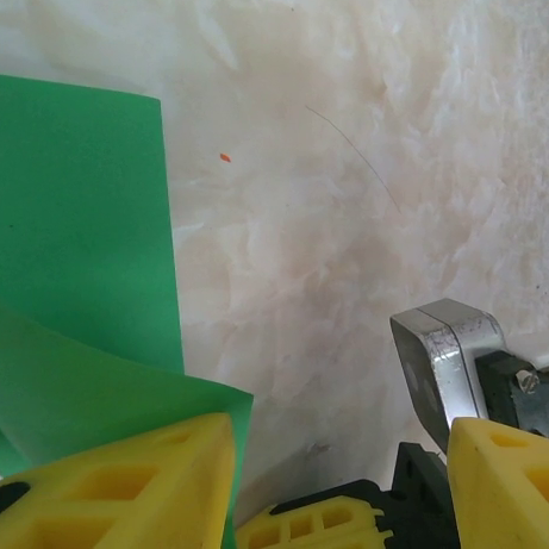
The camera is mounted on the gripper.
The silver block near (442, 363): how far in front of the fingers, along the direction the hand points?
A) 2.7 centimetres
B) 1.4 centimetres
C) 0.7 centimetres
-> A)
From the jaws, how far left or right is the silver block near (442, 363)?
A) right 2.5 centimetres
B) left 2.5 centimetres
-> A)
